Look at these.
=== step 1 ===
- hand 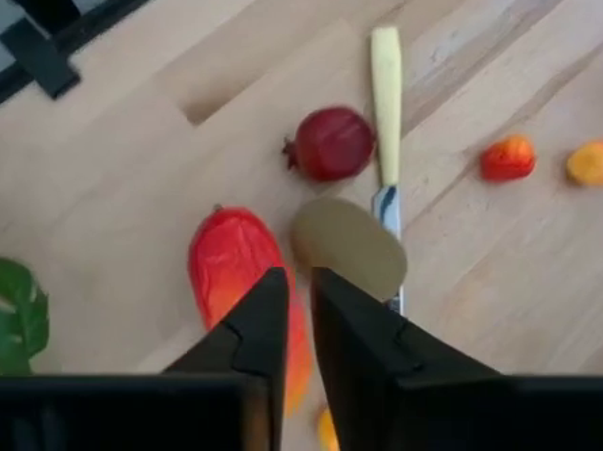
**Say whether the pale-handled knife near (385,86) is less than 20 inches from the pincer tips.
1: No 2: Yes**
2

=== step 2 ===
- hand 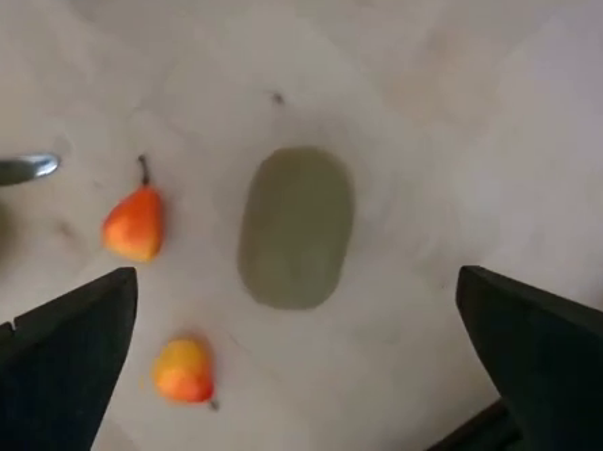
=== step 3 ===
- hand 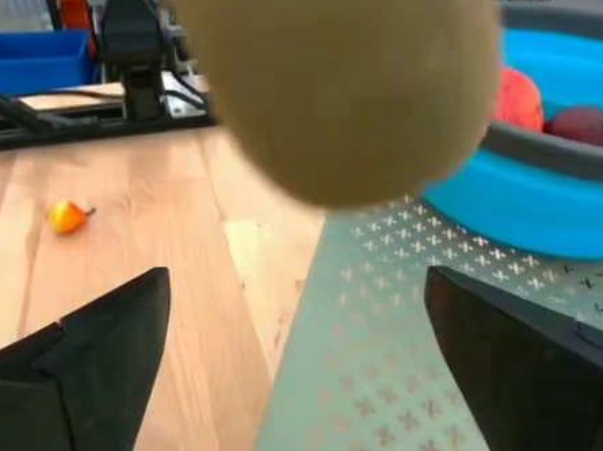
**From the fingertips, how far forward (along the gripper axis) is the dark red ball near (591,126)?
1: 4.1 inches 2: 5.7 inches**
2

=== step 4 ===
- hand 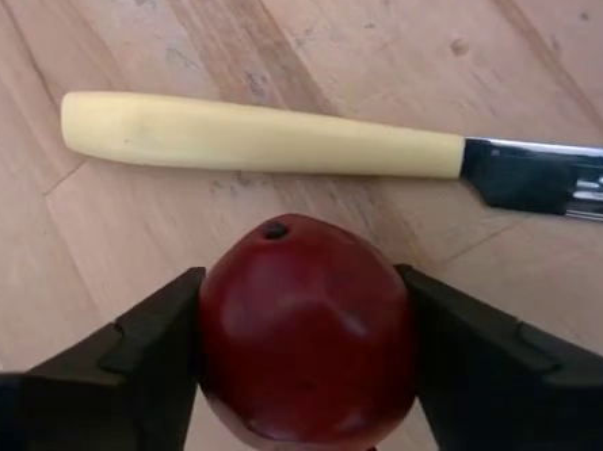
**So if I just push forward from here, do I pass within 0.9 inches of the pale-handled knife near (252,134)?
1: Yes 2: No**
2

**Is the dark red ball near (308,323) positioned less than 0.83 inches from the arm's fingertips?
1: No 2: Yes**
1

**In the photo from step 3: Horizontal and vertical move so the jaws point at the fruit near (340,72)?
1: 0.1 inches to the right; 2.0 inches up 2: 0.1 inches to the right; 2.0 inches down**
1

